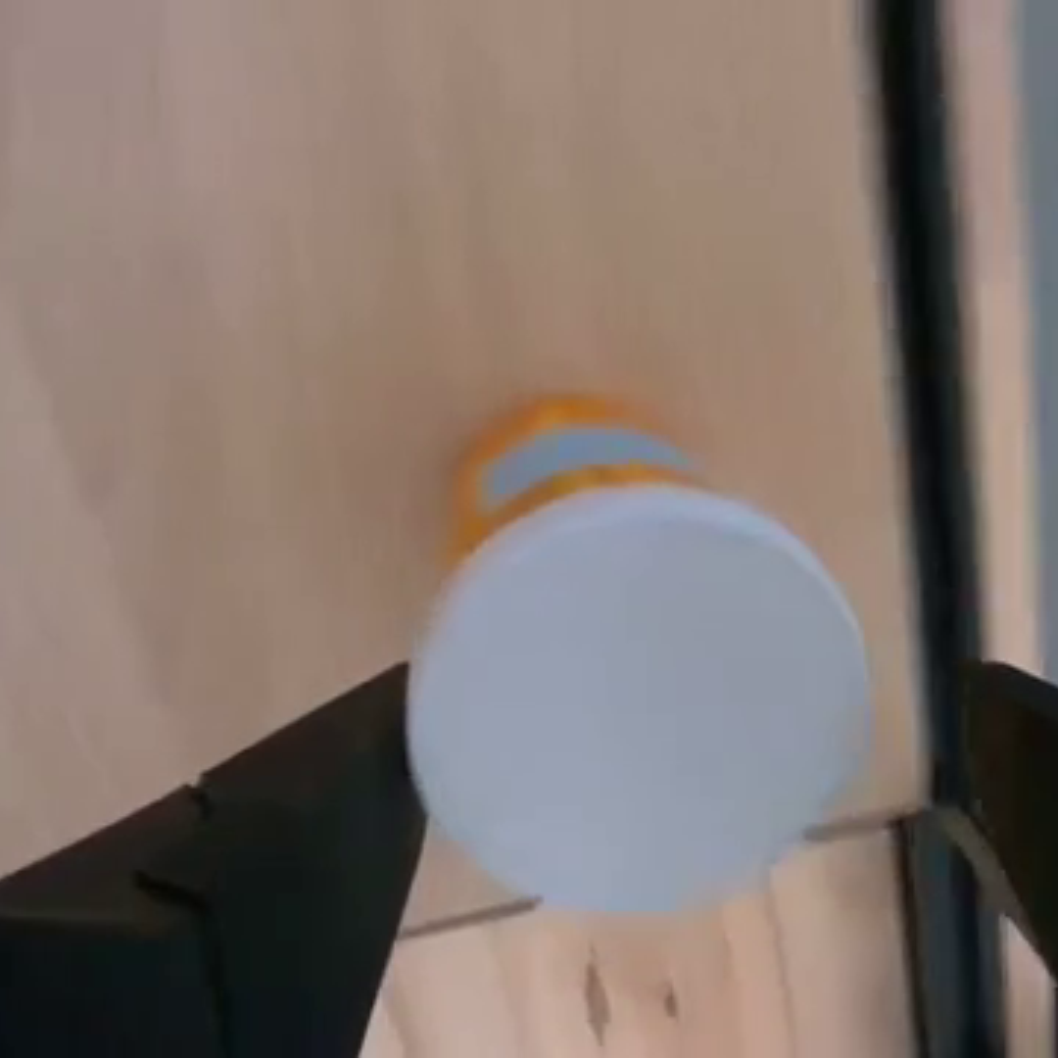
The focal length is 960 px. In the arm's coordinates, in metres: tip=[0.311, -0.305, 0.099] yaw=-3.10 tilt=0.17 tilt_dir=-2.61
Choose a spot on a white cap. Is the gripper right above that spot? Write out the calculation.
White cap: pixel (639, 695)
Going straight down, the gripper lands at: (712, 697)
Error right in the picture ≈ -0.010 m
Error up in the picture ≈ 0.005 m
Picture right, in the arm's axes = (cos(yaw), sin(yaw)) = (cos(-3.10), sin(-3.10)) = (-0.999, -0.042)
Picture up, in the arm's axes = (-sin(yaw), cos(yaw)) = (0.042, -0.999)
Move = error right × picture right + error up × picture up = -0.010 × (-0.999, -0.042) + 0.005 × (0.042, -0.999) = (0.010, -0.005) m
Target = tip + move = (0.311, -0.305) + (0.010, -0.005) = (0.321, -0.310) m
Distance to move = √(0.010² + (-0.005)²) = 0.011 m
Lined up (within 0.02 m)? 0.011 < 0.02, so yes
